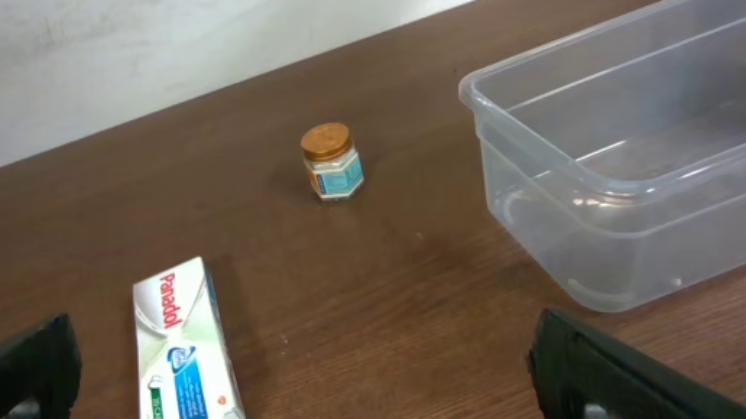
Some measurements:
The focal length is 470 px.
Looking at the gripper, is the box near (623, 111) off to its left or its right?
right
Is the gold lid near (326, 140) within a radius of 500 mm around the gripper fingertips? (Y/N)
Y
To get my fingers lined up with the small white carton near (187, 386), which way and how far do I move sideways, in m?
left: 0.064 m
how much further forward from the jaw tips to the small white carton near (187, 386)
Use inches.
4.0 in
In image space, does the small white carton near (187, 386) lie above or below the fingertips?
below
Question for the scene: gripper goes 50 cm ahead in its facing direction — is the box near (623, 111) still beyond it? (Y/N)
N
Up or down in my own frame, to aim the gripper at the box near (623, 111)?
down
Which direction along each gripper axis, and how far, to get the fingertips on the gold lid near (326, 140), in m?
right: 0.013 m, down: 0.069 m and forward: 0.270 m
